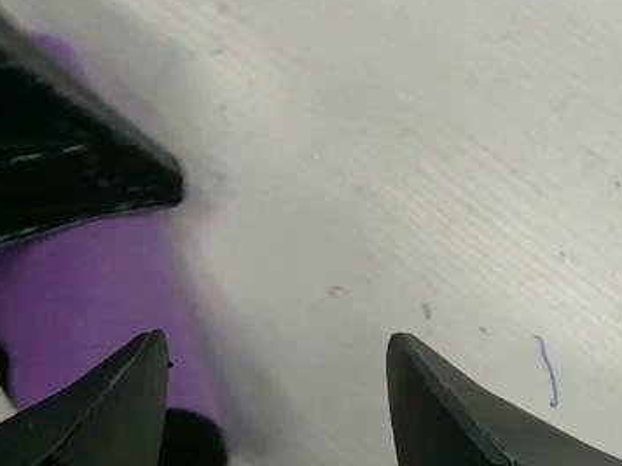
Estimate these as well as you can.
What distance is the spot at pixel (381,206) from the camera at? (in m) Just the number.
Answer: 0.237
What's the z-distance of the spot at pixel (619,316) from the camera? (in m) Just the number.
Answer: 0.230
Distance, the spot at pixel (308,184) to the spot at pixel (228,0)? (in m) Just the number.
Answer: 0.072
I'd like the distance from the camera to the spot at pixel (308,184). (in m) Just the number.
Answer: 0.239
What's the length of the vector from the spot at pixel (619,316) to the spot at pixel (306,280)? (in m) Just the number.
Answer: 0.105
